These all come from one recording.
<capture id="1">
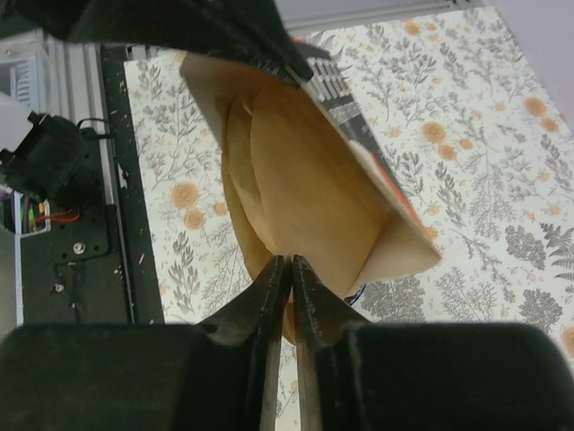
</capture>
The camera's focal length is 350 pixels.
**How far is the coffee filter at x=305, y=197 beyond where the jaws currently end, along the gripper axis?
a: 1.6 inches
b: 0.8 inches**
a

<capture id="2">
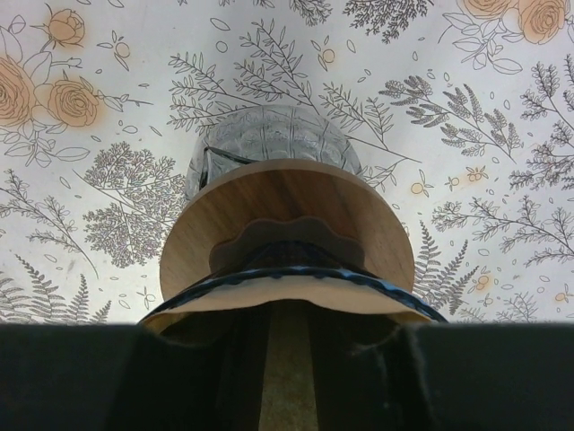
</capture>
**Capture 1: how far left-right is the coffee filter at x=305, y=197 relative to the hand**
0.4 inches to the right

